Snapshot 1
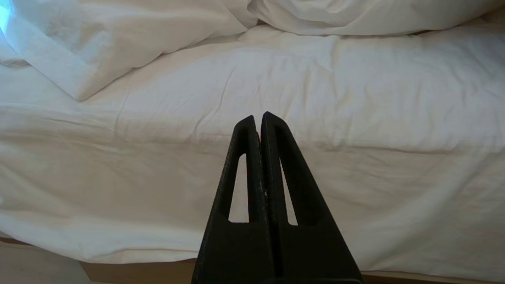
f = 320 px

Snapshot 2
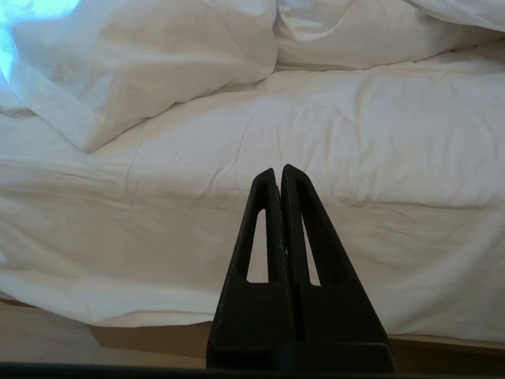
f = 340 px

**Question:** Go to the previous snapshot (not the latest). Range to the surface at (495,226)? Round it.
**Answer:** 0.43 m

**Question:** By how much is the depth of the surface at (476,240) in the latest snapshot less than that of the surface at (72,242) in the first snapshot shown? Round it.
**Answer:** 0.13 m

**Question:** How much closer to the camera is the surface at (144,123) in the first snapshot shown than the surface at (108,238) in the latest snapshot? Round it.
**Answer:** 0.08 m

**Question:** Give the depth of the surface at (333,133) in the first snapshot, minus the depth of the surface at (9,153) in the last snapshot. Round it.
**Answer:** -0.06 m

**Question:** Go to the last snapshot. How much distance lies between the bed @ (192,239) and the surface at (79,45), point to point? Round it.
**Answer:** 0.29 m

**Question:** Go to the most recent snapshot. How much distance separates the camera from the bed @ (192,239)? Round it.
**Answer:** 0.46 m

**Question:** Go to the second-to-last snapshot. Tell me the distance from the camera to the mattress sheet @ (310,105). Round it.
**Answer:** 0.41 m

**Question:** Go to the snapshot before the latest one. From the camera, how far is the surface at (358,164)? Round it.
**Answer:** 0.41 m

